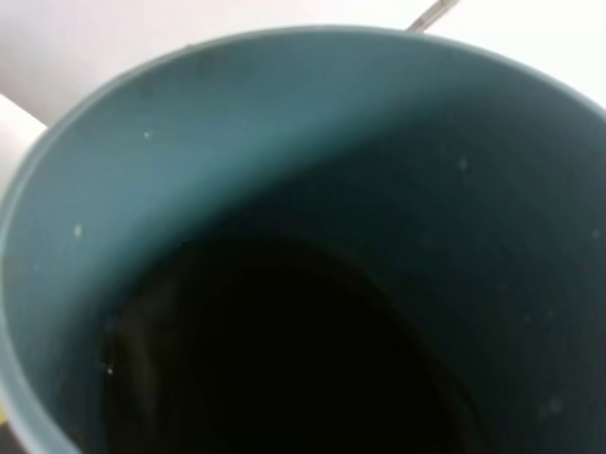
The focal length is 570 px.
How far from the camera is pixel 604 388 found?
9.1 cm
